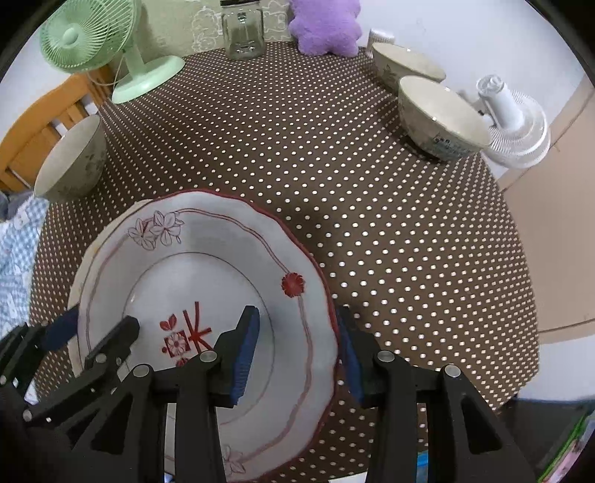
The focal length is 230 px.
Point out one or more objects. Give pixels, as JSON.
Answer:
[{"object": "white fan", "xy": [513, 123]}]

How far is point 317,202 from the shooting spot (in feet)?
0.651

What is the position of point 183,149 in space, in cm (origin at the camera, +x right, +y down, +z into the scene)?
(-12.6, -11.8, 21.8)

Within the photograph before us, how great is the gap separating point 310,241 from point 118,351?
160mm

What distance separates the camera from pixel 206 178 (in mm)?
204

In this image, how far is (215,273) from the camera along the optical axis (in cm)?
13.0

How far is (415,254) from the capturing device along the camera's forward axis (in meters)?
0.186

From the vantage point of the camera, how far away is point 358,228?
192mm

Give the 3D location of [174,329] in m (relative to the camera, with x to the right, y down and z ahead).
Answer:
(-0.075, 0.047, 0.124)

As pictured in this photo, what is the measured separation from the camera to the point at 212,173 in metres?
0.206

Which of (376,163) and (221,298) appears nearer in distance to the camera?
(221,298)

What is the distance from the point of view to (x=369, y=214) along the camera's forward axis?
0.196 metres

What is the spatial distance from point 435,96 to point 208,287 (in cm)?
32.2

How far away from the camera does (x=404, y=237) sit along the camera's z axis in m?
0.191

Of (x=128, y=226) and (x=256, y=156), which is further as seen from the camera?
(x=256, y=156)

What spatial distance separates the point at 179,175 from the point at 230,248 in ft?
0.461

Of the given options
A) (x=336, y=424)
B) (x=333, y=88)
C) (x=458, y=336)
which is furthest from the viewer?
(x=333, y=88)

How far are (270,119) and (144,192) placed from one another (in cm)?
16.6
